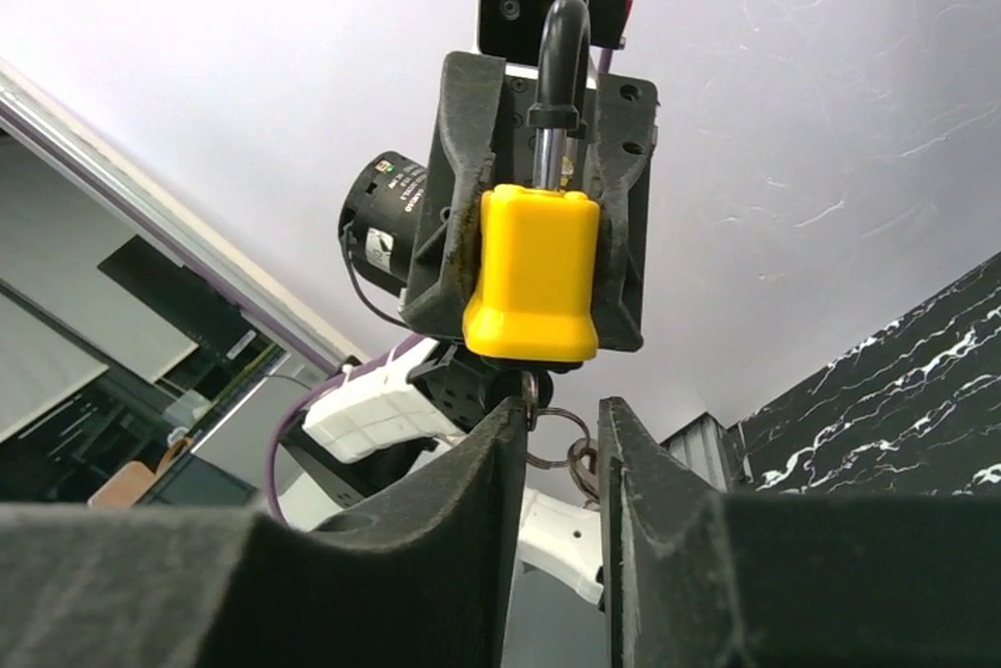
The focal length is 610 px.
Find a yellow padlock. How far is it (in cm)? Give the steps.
Position in the image: (526, 319)
Endpoints: (528, 359), (542, 190)
Span in the image = √((542 - 528)² + (359 - 190)²) = 170 px
True span ≈ 3.4 cm
Depth = focal length · true span / span in the image = 610 · 3.4 / 170 = 12.2 cm
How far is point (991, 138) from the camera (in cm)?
64.1
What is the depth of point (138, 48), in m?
0.628
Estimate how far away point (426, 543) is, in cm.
6.4
